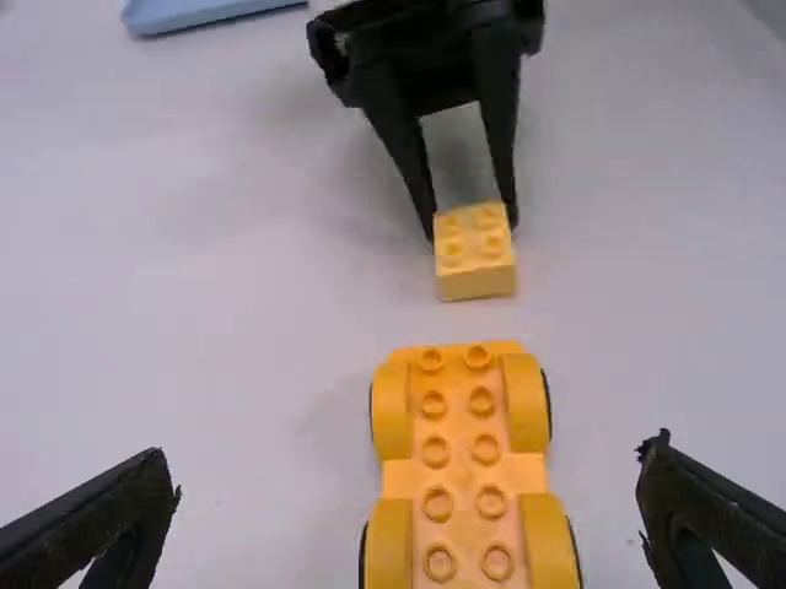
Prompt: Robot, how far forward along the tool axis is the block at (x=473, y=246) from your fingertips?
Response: Roughly 0.122 metres ahead of the tips.

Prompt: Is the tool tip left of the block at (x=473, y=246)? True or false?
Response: True

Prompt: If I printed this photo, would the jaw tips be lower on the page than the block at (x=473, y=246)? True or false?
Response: True.

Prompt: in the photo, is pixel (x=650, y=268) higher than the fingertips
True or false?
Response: True.

